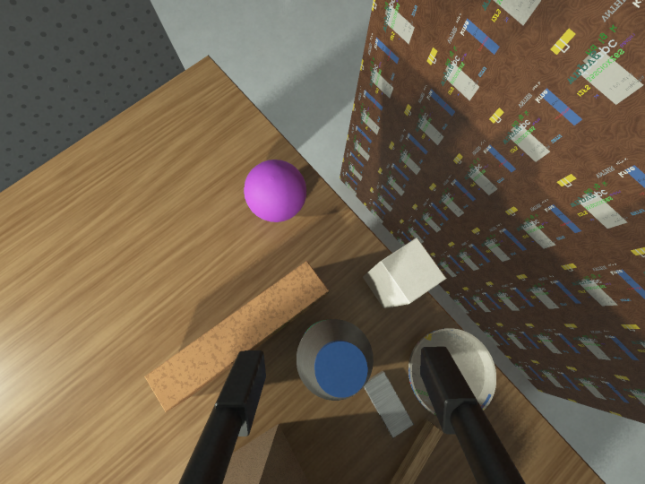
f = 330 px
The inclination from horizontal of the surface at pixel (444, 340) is 0°.
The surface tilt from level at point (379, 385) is 0°.
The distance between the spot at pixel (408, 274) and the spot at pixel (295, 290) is 4.1in.
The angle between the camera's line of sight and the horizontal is 77°.
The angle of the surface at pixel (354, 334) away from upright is 23°.
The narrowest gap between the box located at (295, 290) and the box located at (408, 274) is 1.8in.
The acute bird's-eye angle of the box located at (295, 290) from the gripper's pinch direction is 35°.
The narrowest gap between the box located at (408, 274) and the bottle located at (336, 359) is 1.8in.
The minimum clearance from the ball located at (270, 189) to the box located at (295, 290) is 2.1in.
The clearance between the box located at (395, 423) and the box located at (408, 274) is 2.5in.
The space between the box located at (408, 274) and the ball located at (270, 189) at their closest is 3.8in.
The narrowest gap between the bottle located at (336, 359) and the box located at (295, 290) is 0.6in.
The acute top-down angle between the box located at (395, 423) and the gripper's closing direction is 62°.
